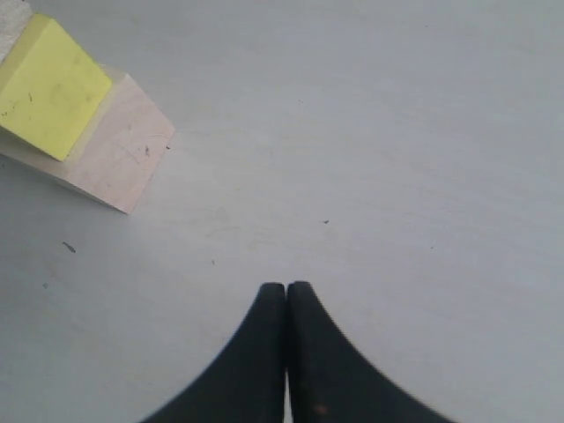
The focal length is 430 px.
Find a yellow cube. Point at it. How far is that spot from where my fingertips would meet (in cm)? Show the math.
Where the fingertips would meet: pixel (286, 315), depth: about 12.0 cm
Yellow cube: pixel (54, 87), depth: about 24.1 cm
Ahead = object depth - fingertip depth = 24.1 - 12.0 = 12.1 cm
Right of the fingertips: about -12.6 cm
Down from the fingertips: about -9.2 cm
Total distance = sqrt(ahead^2 + right^2 + down^2) = sqrt(12.1^2 + (-12.6)^2 + (-9.2)^2) = 19.7 cm
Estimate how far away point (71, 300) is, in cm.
32.3
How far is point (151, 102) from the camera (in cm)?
31.3
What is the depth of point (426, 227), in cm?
29.5
